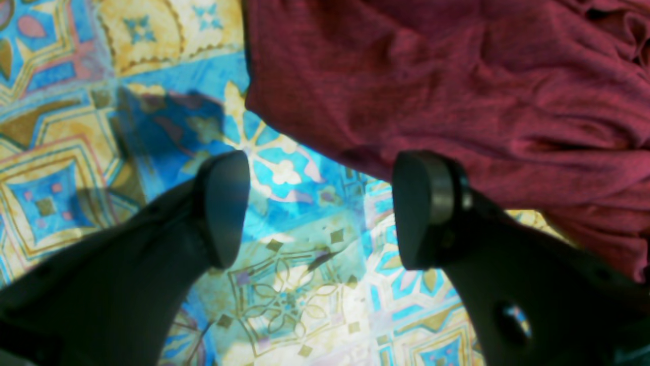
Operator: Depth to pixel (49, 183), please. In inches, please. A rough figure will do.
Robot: It's about 5 in away.
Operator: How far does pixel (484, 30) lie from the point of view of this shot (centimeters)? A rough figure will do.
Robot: 15 cm or so.
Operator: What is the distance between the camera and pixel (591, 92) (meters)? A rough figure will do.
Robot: 0.16 m from the camera.
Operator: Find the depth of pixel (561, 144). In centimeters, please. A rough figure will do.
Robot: Approximately 17 cm.
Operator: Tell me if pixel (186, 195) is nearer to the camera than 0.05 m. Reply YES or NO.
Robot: NO
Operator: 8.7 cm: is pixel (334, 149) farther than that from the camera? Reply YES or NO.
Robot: YES
